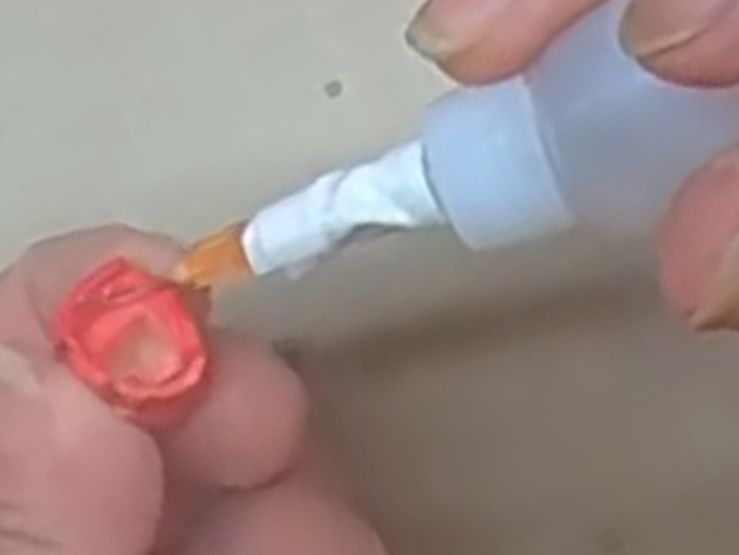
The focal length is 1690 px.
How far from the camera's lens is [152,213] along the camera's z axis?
9.94 inches

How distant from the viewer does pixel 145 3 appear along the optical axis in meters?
0.261

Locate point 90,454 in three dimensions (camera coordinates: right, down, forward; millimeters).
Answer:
(-30, 19, 178)

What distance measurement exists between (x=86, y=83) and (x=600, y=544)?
0.102 metres

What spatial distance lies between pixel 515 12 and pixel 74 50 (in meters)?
0.119

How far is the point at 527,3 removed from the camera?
0.153 meters

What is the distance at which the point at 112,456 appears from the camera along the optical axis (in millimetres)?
179

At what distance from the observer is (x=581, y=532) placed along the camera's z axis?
9.28 inches

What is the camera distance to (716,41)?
133mm

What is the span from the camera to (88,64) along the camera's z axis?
257 millimetres

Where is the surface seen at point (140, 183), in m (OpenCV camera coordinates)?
(-0.034, -0.014, 0.253)

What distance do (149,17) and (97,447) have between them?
0.101m

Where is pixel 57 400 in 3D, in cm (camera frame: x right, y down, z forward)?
(-3.3, 1.3, 17.6)

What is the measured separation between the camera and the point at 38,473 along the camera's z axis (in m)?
0.177

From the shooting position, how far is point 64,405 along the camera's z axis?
0.177 m
